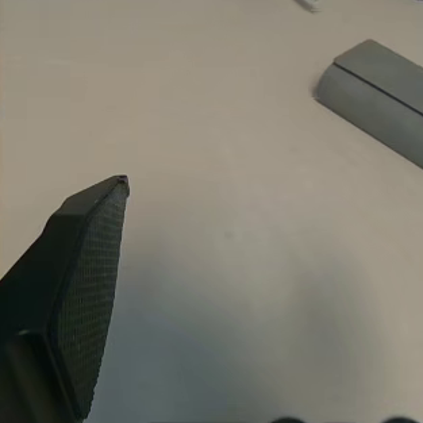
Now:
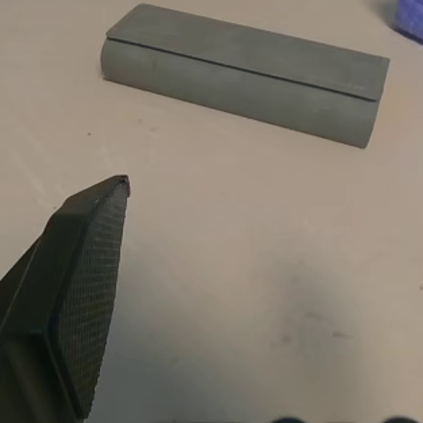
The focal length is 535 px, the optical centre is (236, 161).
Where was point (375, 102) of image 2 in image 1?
out of view
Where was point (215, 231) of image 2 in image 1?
[392, 285]
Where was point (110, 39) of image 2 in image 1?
[335, 65]
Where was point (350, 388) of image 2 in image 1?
out of view
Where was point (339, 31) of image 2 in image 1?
out of view
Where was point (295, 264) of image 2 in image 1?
out of view
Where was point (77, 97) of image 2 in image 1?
[286, 109]
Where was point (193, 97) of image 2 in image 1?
[396, 145]
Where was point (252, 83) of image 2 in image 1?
out of view
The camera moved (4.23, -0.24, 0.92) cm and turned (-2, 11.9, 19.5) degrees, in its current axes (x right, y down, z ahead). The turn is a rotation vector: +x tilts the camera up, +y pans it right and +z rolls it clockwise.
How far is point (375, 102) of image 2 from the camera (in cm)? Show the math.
Match in image 1: out of view, so can't triangulate
Depth by eye ≈ 27.2 cm
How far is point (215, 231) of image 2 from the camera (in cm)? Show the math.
Match in image 1: (392, 285)
Lens distortion: small
Without the rotation = (392, 285) rotated by (2, -11.9, -19.5) degrees = (306, 223)
Disparity in x = 306 − 215 = 91 px
Pixels from centre = 306 − 236 = 70 px
Depth = (focal length × move right − pixels from centre × move ahead) / disparity = (535 × 4.23 − 70 × 0.92) / 91 = (2263.05 − 64.4) / 91 = 2198.65 / 91 = 24.2 cm
